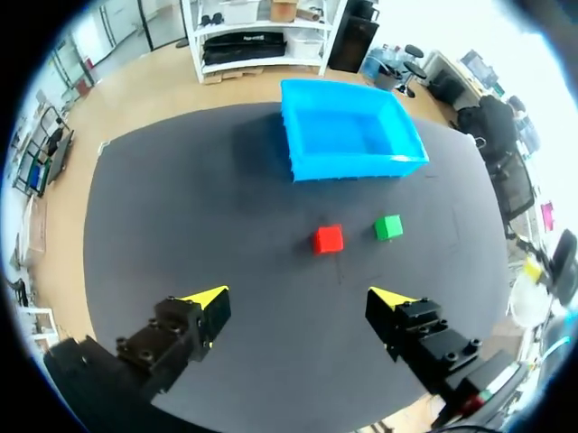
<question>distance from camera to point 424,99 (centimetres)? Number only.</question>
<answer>160.7</answer>
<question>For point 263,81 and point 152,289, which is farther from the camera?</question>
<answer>point 263,81</answer>
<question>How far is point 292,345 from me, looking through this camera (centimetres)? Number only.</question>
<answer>22.2</answer>
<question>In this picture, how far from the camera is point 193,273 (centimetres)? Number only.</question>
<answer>22.6</answer>
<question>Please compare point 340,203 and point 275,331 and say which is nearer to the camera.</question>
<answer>point 275,331</answer>
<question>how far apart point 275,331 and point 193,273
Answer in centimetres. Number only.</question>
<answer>13.6</answer>
